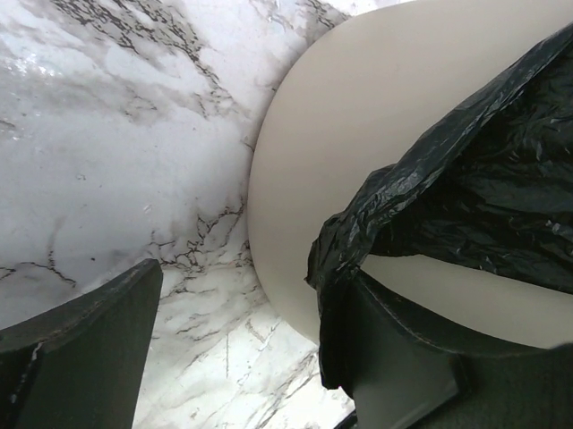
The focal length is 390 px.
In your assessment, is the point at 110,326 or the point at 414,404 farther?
the point at 110,326

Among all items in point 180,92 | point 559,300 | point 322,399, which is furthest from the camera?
point 322,399

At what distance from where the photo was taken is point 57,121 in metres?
0.124

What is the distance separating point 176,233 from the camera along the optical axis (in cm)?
17.3

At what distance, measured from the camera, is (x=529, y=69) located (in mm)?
117

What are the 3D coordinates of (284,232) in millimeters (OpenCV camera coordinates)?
(-1, 9, 187)

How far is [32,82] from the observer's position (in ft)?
0.381

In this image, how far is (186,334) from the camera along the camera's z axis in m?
0.191

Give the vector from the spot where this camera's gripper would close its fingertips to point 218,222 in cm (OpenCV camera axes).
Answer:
(-1.9, -1.6, 4.2)

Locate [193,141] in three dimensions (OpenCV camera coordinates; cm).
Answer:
(-4.1, -3.2, 16.9)

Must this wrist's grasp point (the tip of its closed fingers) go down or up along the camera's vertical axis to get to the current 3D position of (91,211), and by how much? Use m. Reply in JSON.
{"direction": "up", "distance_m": 0.022}

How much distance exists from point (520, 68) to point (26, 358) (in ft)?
0.467

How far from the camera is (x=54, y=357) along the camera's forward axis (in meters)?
0.069

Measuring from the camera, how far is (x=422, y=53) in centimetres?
15.1

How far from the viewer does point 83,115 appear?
130 millimetres

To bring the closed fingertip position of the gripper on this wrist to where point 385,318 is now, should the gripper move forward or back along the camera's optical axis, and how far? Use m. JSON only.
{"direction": "back", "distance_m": 0.059}

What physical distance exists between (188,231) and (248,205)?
0.039 m

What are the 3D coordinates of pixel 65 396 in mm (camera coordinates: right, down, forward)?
(-44, 36, 74)

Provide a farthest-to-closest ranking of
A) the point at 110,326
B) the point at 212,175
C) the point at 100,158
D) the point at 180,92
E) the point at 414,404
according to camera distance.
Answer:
the point at 212,175, the point at 180,92, the point at 100,158, the point at 110,326, the point at 414,404

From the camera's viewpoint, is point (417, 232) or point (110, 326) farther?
point (417, 232)

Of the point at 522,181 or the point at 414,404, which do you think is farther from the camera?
the point at 522,181

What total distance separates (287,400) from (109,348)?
0.727 ft

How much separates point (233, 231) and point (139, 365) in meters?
0.092

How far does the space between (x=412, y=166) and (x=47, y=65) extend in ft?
0.386

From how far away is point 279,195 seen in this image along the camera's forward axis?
186 mm

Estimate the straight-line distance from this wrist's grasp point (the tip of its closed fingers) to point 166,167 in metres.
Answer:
0.055

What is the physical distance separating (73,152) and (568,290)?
16.2 centimetres
